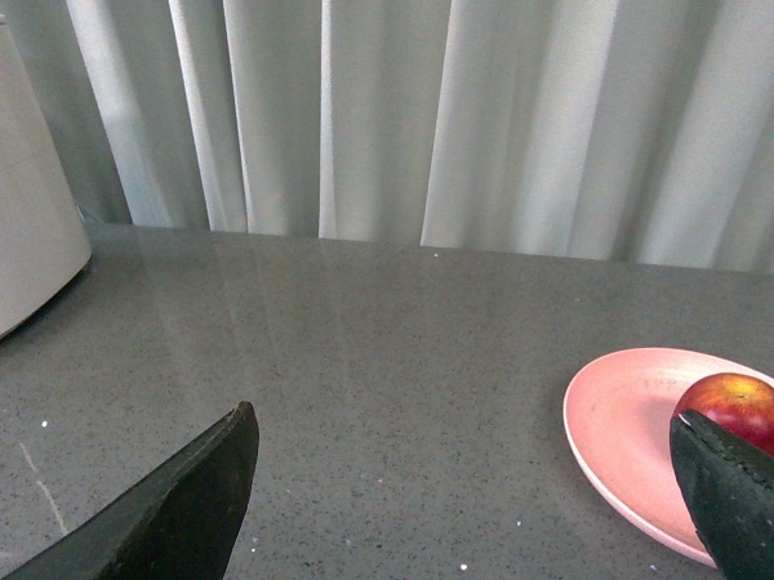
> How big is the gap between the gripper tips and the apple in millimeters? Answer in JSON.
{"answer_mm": 340}
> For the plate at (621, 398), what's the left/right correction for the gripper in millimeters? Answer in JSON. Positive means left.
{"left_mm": -180}
